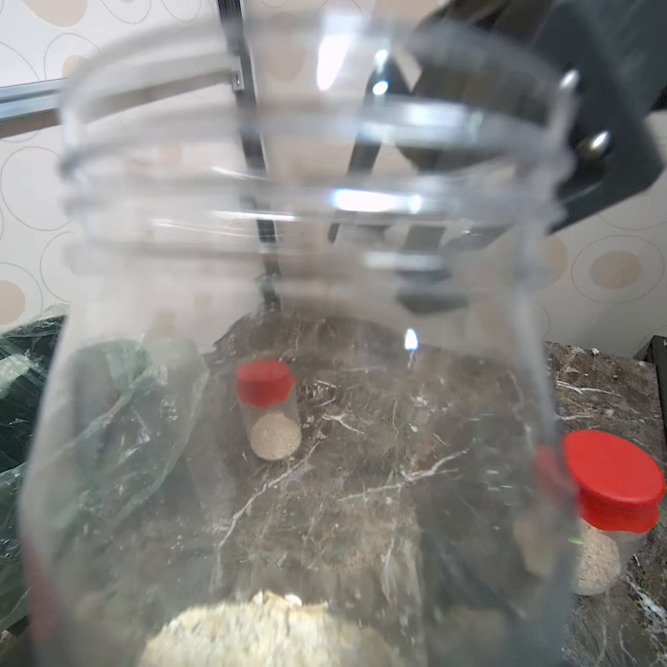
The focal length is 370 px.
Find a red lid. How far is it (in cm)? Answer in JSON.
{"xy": [614, 471], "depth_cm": 28.0}
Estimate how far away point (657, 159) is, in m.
0.115
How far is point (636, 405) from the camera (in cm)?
48.1
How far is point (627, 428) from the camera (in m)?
0.456
